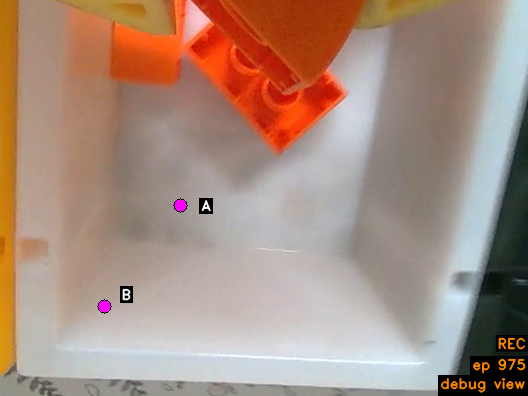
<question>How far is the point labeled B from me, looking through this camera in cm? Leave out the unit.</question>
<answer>14.9</answer>
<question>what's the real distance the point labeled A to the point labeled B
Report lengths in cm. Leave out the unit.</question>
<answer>6.2</answer>
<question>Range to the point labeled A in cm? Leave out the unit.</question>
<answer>20.2</answer>
